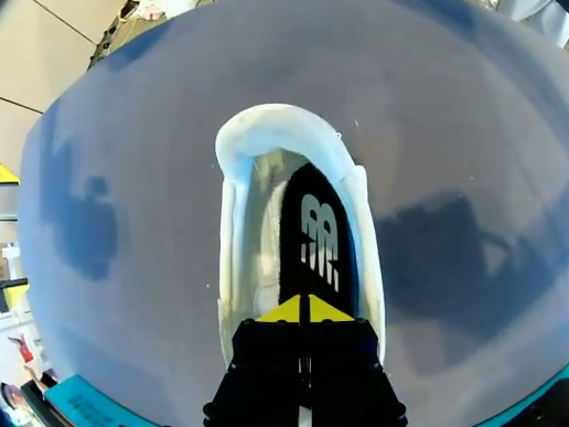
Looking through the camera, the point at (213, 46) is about 0.207 meters away.
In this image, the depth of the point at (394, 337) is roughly 0.171 meters.
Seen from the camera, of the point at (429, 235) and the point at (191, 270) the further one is the point at (191, 270).
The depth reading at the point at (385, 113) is 0.175 meters.
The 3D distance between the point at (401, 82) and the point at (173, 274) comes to 0.287 meters.
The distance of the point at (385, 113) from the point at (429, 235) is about 0.112 meters.
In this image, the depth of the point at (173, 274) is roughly 0.209 meters.
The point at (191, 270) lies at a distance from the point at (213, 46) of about 0.242 meters.
